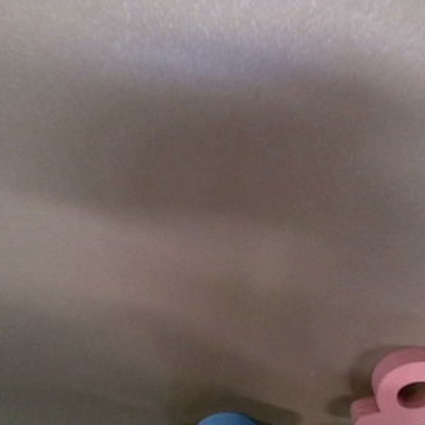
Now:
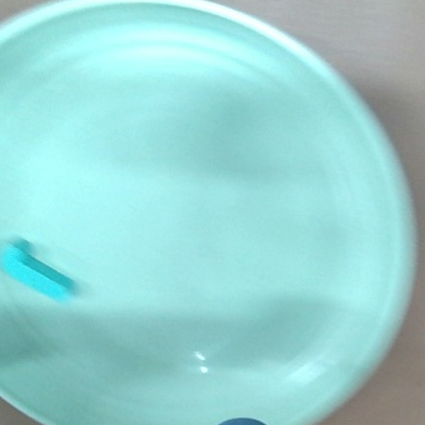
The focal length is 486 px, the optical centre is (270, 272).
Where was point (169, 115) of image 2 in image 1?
out of view
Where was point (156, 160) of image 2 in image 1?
out of view
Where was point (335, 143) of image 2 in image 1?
out of view
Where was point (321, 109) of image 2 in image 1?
out of view
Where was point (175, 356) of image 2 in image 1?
out of view
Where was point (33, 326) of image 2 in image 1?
out of view
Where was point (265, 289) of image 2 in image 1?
out of view
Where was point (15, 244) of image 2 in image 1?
out of view
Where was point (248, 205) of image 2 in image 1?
out of view
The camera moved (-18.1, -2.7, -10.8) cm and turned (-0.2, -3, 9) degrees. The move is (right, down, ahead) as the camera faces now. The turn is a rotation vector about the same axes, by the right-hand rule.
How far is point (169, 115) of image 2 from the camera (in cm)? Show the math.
In image 1: out of view, so can't triangulate
Estimated depth ≈ 19.0 cm
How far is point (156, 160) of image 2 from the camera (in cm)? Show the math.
In image 1: out of view, so can't triangulate
Estimated depth ≈ 19.8 cm
